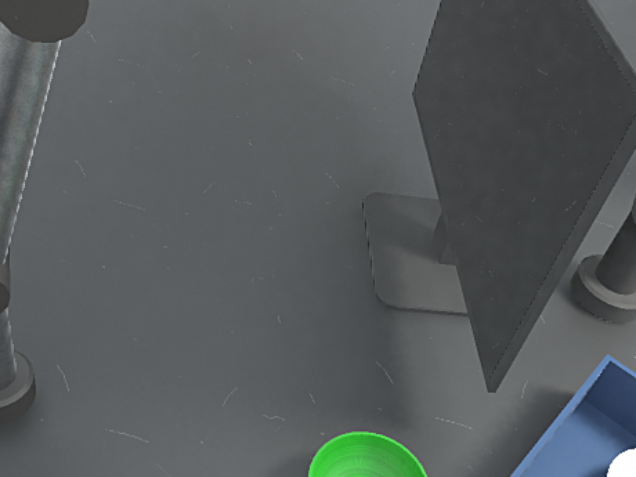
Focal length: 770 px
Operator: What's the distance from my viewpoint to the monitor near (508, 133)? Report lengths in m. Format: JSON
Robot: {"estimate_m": 0.789}
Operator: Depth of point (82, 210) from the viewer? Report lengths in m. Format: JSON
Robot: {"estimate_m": 0.960}
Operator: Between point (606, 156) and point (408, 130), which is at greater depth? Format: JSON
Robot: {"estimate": "point (408, 130)"}
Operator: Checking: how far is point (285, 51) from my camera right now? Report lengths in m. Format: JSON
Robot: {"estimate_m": 1.347}
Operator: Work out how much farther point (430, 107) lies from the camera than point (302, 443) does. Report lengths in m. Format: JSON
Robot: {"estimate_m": 0.306}
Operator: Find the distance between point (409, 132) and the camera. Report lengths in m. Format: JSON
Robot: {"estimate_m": 1.233}
